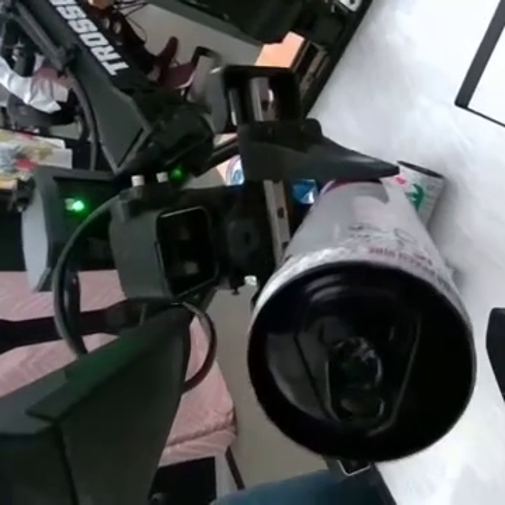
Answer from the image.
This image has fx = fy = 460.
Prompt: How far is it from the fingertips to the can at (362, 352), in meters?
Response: Around 0.008 meters

